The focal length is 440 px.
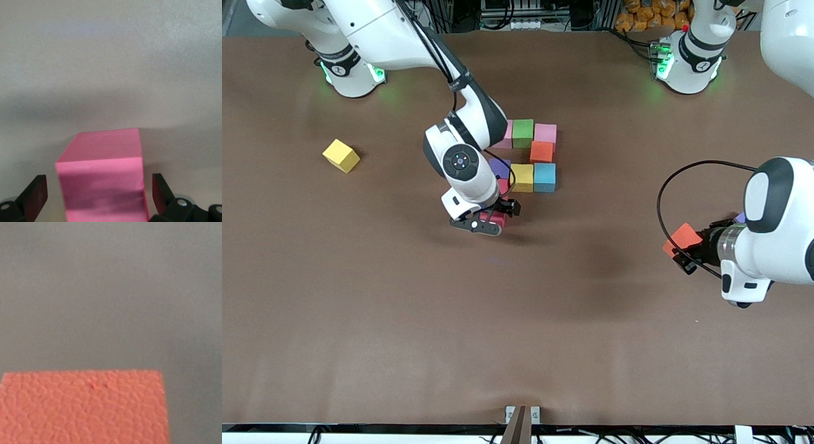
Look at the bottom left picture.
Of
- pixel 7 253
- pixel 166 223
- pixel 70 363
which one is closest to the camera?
pixel 166 223

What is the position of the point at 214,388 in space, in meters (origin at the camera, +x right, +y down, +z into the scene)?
(0.089, 0.048, 0.379)

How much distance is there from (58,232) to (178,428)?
0.20 metres

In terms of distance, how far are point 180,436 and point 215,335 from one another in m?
0.11

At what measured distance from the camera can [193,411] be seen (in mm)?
391

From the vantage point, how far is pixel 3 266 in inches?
13.95

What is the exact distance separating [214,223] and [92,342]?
0.14 m

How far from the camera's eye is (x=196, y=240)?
32.7 cm

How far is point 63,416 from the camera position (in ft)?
0.47

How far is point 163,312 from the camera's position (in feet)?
1.16

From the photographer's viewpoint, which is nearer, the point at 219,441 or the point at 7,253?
the point at 7,253

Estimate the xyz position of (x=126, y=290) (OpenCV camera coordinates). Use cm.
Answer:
(1.2, -3.4, 35.0)

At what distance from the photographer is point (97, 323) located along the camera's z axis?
366 mm

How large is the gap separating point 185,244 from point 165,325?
6.8 centimetres

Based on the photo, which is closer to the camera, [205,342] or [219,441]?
[205,342]

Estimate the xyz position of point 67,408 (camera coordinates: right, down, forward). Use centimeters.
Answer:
(-1.5, 2.5, 14.7)

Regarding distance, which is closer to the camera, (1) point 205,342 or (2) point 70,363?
(1) point 205,342

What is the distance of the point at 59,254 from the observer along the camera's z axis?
13.55 inches

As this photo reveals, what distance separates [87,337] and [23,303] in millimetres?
61

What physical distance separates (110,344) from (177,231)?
10.9 centimetres

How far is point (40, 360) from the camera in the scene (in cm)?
38.9

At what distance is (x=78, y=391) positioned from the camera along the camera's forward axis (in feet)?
0.51

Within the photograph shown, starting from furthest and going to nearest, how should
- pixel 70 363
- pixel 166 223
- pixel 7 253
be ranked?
pixel 70 363
pixel 7 253
pixel 166 223
